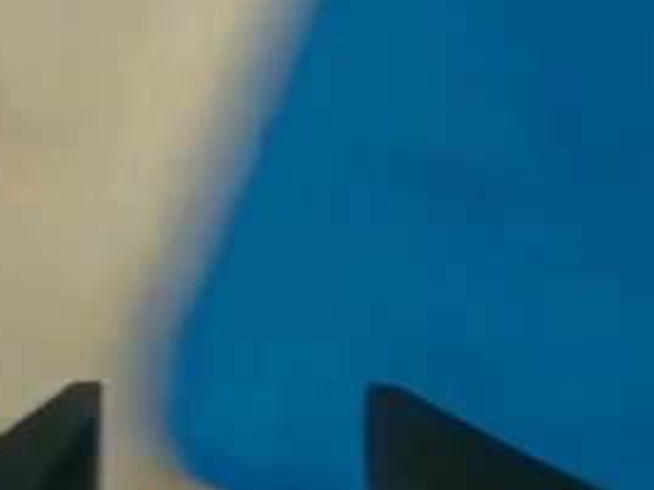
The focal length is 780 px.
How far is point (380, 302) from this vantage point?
153mm

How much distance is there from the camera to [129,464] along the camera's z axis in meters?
0.138

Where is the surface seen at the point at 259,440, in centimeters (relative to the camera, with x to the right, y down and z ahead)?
(-1.3, 3.6, 14.2)

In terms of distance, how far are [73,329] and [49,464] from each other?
7.2cm

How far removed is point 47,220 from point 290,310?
51 mm

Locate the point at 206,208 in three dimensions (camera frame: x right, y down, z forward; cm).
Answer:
(-2.4, -0.7, 15.4)

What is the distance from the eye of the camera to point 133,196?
152mm

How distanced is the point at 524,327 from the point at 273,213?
0.169ft

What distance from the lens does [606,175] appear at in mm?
167

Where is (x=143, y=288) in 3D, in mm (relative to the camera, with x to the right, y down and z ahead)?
(-35, 8, 147)

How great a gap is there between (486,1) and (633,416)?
8.7 centimetres

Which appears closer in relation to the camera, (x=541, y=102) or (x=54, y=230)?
(x=54, y=230)

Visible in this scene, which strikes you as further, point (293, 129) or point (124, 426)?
point (293, 129)

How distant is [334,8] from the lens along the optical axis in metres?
0.170

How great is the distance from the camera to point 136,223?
0.151m

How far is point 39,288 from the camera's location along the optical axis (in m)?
0.144

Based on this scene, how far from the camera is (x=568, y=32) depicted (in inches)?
6.90

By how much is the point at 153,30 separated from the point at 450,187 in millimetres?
69

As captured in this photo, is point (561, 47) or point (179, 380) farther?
point (561, 47)

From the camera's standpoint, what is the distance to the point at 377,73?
0.547 ft

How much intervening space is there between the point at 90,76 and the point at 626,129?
0.108 meters
